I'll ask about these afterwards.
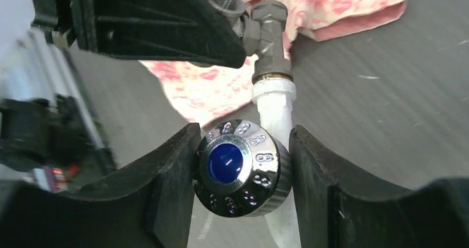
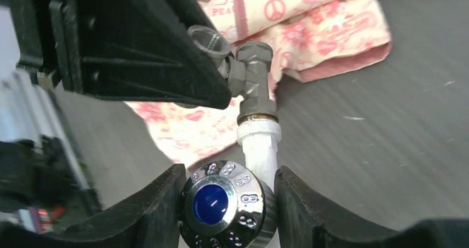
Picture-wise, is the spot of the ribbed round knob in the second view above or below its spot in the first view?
Below.
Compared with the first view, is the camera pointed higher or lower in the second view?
Higher.
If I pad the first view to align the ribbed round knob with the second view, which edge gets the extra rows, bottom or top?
Top.
